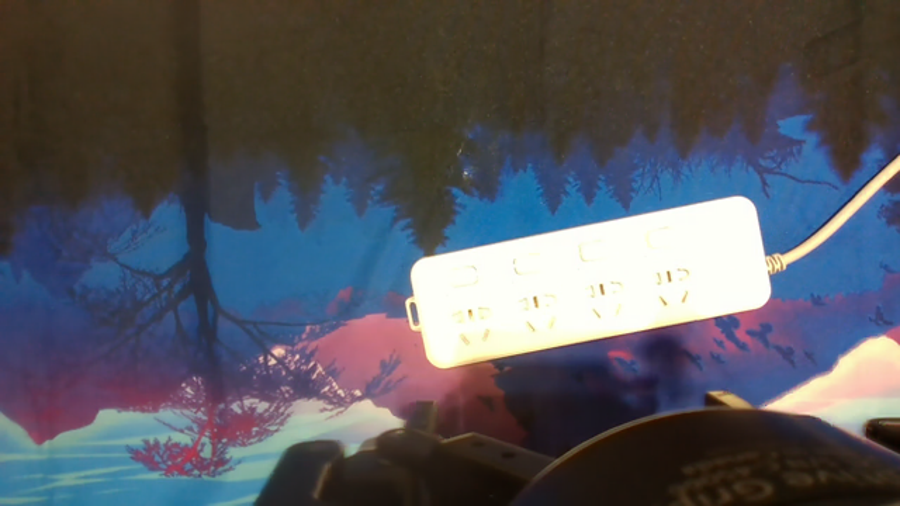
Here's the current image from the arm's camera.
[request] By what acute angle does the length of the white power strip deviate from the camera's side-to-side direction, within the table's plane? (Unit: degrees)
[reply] Approx. 11 deg
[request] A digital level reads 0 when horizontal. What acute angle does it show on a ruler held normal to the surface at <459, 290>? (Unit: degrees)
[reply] Approx. 85 deg
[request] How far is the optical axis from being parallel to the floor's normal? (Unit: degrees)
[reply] Approx. 2 deg
